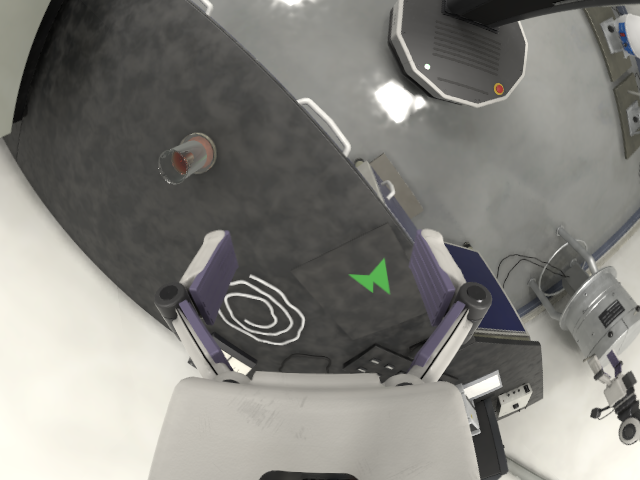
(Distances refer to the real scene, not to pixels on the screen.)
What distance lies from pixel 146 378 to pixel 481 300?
32.27 inches

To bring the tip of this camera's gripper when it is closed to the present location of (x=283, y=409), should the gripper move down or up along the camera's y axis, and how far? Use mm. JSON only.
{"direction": "down", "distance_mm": 31}

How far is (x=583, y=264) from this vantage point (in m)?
1.22

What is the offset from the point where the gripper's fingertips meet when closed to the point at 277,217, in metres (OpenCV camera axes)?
(-0.079, -0.045, 0.331)

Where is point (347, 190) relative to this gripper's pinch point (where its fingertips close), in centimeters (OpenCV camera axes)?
(4.5, -8.7, 29.5)

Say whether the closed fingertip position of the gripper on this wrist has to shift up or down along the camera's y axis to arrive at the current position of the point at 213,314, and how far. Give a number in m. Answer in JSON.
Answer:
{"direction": "down", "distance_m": 0.030}

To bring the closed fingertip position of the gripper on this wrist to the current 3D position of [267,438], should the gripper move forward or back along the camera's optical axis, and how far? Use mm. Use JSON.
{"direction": "back", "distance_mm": 96}

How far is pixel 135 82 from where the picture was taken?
333mm

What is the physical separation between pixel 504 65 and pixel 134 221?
4.238 ft

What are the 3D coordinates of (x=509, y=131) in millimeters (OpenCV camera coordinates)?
(962, -551, 997)

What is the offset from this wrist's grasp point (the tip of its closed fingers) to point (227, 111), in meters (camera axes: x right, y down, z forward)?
(-0.151, -0.212, 0.233)

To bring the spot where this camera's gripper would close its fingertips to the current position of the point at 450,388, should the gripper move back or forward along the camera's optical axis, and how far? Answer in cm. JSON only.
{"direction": "back", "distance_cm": 8.8}

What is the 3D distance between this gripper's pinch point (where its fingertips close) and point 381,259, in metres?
0.38

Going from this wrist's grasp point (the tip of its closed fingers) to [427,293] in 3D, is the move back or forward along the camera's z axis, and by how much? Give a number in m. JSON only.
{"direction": "back", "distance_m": 0.025}

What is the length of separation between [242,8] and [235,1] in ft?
0.19

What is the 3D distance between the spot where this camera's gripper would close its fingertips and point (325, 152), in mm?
299

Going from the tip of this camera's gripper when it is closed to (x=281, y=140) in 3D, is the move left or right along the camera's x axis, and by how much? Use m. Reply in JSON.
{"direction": "left", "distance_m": 0.063}

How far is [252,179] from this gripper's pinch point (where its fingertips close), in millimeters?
336

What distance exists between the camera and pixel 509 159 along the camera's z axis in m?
1.07

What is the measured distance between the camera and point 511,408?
858 mm
